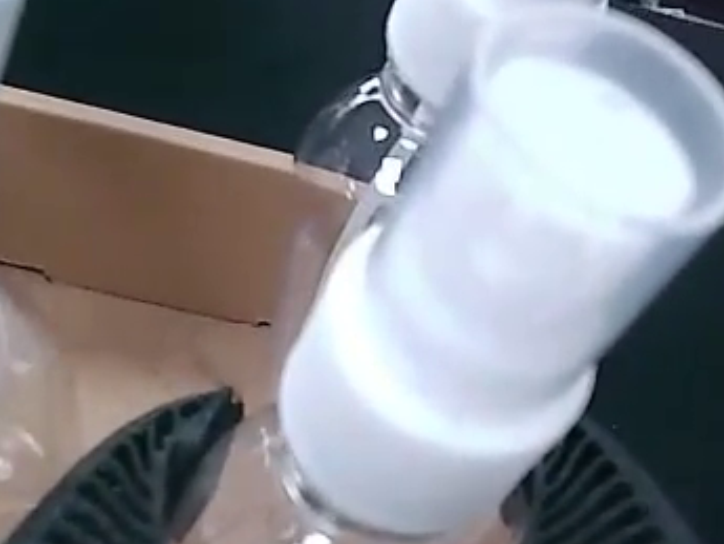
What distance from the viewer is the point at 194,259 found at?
0.23m

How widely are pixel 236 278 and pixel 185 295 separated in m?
0.01

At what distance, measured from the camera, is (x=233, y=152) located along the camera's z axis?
20.4cm

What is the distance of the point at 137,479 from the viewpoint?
0.11m

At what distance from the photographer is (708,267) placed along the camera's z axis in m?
0.26

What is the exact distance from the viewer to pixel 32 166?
0.22 meters

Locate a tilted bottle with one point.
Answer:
(492, 293)

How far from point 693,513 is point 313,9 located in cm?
19.3

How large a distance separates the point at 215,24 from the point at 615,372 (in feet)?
0.54

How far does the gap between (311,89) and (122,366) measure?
0.350ft

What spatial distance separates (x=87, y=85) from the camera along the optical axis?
0.916 ft

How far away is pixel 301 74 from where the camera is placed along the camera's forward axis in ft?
0.95

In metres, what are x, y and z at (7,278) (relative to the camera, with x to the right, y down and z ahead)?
(-0.087, 0.001, 0.241)

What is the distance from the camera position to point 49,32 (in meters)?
0.29

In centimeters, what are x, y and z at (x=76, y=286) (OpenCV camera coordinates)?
(-7.0, 0.4, 24.0)
